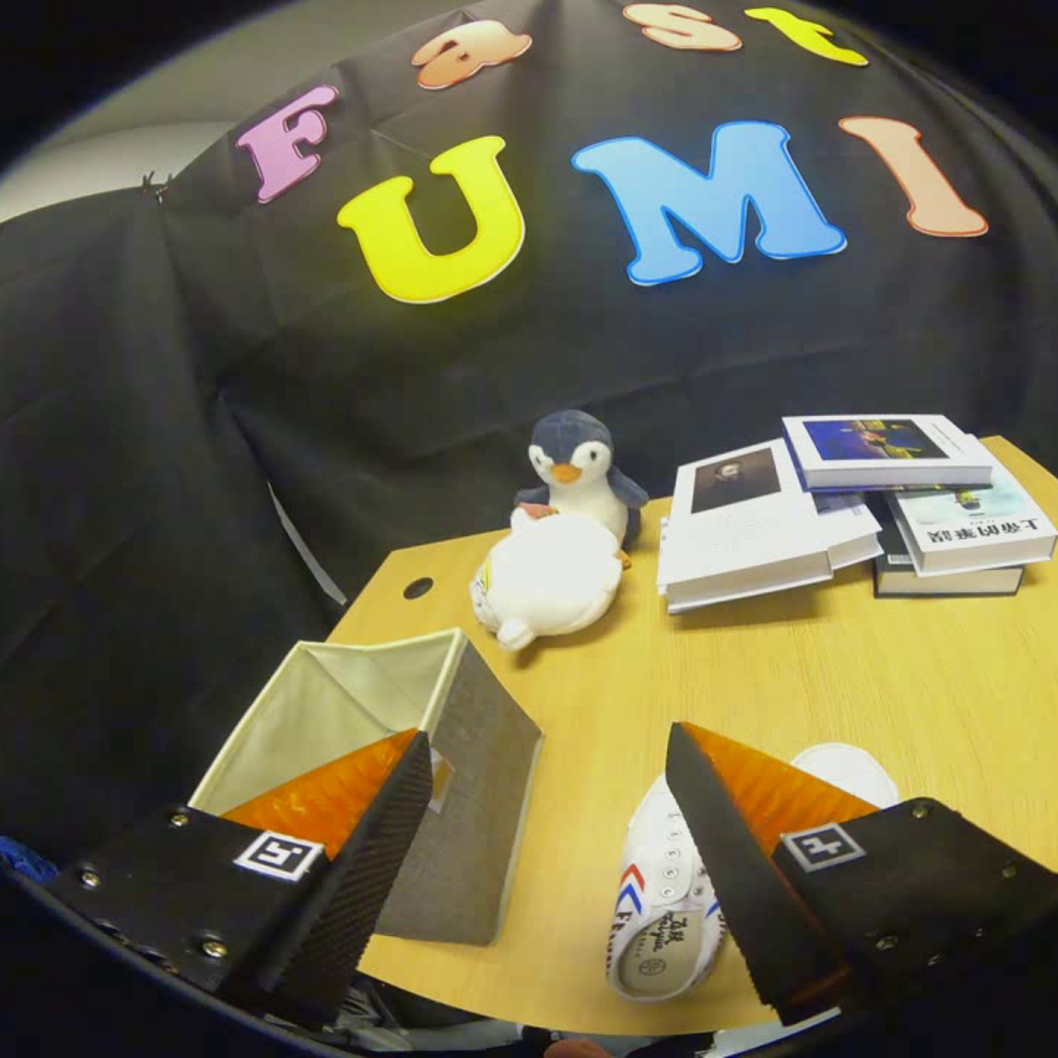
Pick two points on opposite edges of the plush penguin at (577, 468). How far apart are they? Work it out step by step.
Real size: about 16.1 cm
Edges: (530, 449), (648, 498)
Apparent size = sqrt((648 - 530)^2 + (498 - 449)^2) = 128 px
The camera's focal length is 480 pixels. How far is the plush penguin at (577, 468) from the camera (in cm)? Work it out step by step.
Depth = focal length * real size / apparent size = 480 * 16.1 / 128 = 60.4 cm
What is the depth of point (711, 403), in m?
0.714
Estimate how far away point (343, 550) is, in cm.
107.1
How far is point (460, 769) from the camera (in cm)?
29.1
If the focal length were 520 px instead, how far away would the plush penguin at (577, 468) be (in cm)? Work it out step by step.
Depth = focal length * real size / apparent size = 520 * 16.1 / 128 = 65.4 cm
